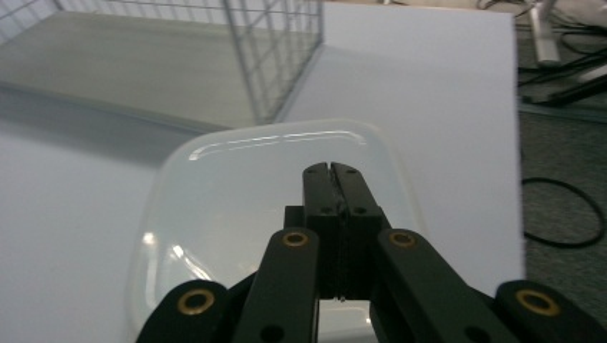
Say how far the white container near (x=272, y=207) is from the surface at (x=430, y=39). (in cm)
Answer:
24.9 cm
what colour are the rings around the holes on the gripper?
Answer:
gold or brass
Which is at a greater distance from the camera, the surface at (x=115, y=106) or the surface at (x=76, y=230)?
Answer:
The surface at (x=115, y=106)
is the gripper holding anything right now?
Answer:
no, its fingers are closed with nothing visible between them.
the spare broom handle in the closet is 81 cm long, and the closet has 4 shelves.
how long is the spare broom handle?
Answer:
the spare broom handle is 81 cm long.
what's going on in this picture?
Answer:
a black robot gripper is hovering over a whitish plastic container on a white table, with a wire basket behind it.
